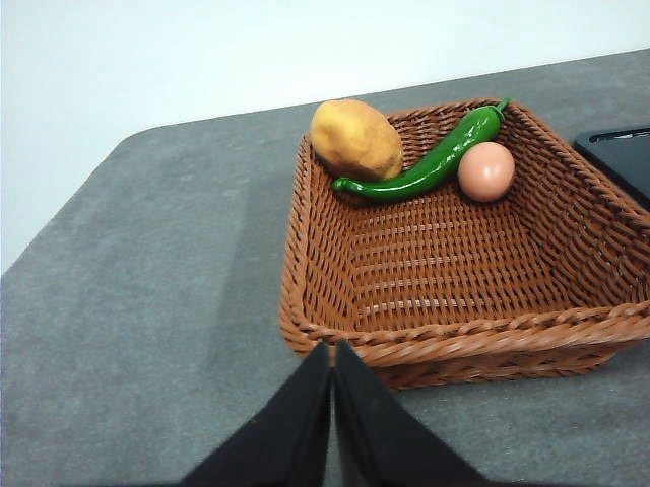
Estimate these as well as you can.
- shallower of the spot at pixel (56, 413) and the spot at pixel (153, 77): the spot at pixel (56, 413)
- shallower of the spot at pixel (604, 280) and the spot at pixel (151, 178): the spot at pixel (604, 280)
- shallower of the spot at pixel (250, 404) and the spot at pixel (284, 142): the spot at pixel (250, 404)
